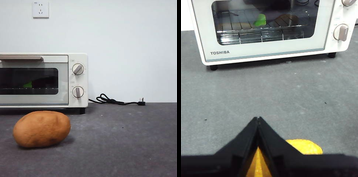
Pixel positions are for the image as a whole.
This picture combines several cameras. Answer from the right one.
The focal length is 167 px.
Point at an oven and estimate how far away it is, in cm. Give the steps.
Location: (265, 51)
Edges: (195, 35), (351, 35)
Span in pixels = 351 - 195 = 156 px
True span ≈ 36.0 cm
Distance from the camera = focal length * true span / span in pixels = 167 * 36.0 / 156 = 38.5 cm
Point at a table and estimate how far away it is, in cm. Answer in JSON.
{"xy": [303, 92], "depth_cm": 34.3}
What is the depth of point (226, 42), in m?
0.37
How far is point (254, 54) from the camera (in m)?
0.40
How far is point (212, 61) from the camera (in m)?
0.39
